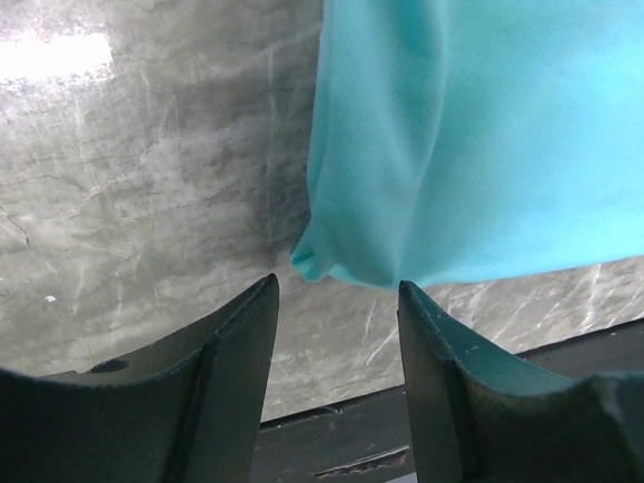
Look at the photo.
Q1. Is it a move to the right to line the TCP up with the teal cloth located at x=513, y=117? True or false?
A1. true

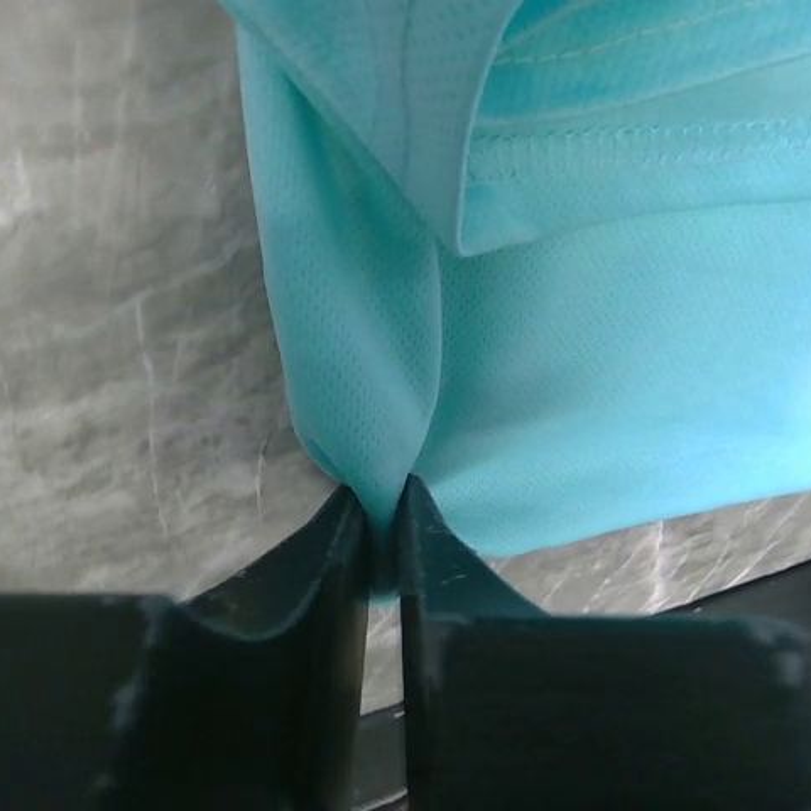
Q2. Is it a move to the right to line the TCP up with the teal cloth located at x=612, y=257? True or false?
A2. true

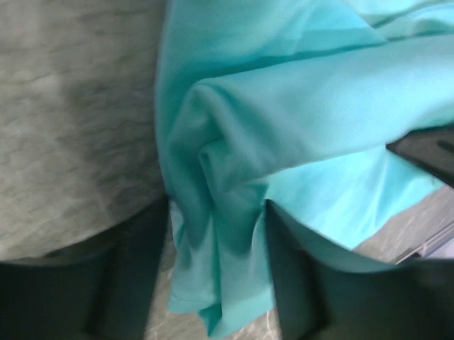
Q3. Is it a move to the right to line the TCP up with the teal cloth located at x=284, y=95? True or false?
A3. true

